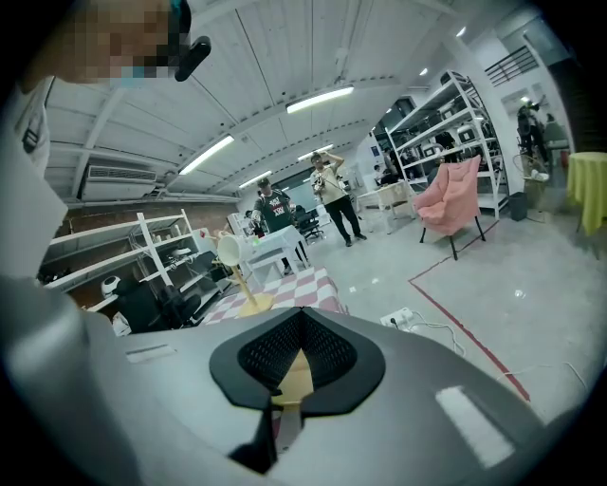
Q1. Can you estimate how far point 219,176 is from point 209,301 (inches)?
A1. 132.4 in

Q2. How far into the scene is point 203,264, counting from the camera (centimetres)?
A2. 234.7 cm

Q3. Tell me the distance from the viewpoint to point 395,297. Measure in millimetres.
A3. 1022 mm

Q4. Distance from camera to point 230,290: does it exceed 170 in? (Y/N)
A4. N

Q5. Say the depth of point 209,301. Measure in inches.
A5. 99.5 in

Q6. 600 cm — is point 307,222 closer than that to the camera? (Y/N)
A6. Y

